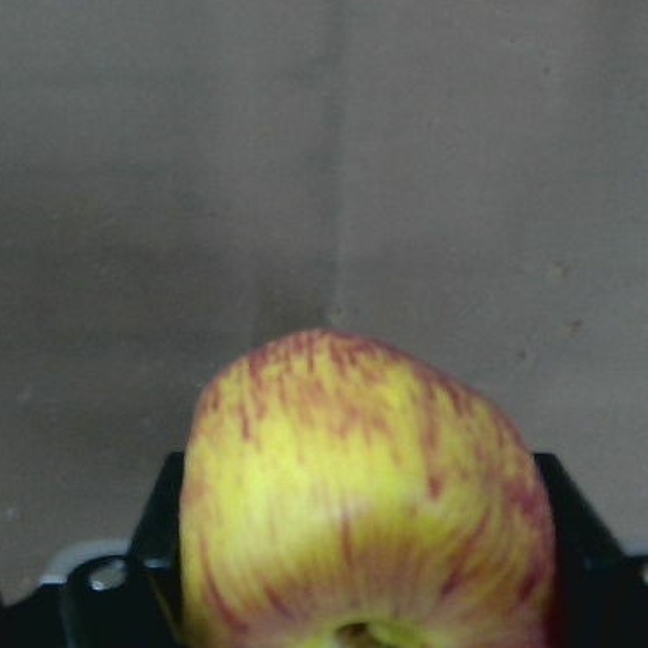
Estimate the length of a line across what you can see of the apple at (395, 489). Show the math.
Real span ≈ 5.5 cm
Edges: (183, 489), (544, 489)
Apparent span = 544 - 183 = 361 px
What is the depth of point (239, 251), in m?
0.18
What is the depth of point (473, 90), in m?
0.17
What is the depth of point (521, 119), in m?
0.17
